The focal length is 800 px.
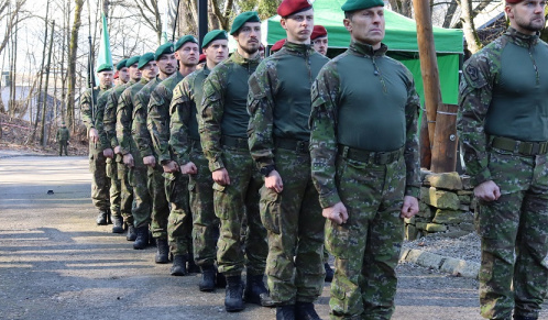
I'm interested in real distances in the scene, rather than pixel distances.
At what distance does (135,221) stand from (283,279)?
4383 millimetres

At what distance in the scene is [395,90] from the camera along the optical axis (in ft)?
16.0

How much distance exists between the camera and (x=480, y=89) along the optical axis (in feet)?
16.0

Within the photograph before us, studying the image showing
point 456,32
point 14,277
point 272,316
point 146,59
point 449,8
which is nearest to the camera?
point 272,316

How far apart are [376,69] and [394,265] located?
3.90 ft

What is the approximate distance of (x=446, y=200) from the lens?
947 centimetres

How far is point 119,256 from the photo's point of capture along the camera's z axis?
9.04 m

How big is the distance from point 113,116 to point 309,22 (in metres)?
5.95

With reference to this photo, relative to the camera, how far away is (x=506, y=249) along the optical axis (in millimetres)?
4888

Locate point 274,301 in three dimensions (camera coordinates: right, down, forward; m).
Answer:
(0.00, 1.00, 5.67)

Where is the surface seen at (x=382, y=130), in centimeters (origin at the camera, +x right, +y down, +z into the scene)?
(65, -18, 477)

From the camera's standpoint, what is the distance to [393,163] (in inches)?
190

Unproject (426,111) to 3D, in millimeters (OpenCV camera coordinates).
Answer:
(1952, -620, 10241)

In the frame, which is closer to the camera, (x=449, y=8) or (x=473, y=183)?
(x=473, y=183)

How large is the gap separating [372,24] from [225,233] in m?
2.44

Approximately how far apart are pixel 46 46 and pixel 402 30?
39315 mm

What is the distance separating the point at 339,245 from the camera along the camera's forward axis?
189 inches

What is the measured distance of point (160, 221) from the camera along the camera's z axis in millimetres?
8758

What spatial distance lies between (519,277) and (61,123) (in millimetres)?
47889

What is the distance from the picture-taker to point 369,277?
4862mm

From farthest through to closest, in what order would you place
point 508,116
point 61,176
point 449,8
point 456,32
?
point 449,8 > point 61,176 > point 456,32 > point 508,116

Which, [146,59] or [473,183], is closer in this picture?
[473,183]
